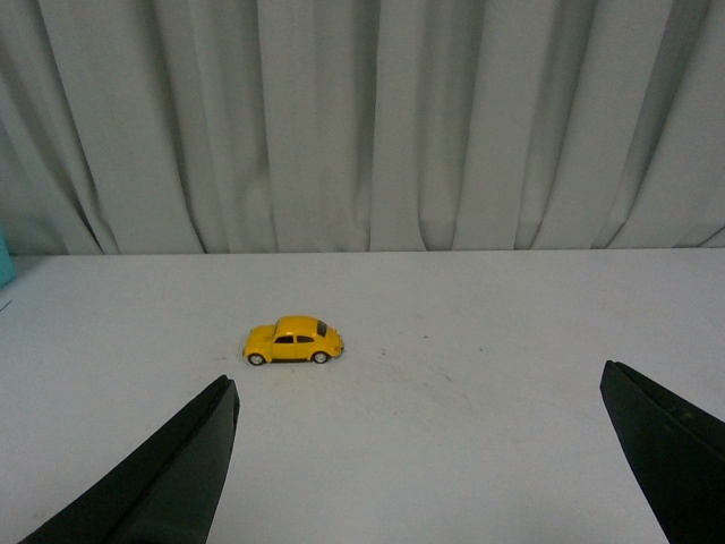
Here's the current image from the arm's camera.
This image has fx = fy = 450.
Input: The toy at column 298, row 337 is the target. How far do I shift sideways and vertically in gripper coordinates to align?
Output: Move the gripper 7.4cm to the left and 21.0cm down.
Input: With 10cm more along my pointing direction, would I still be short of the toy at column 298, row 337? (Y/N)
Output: Y
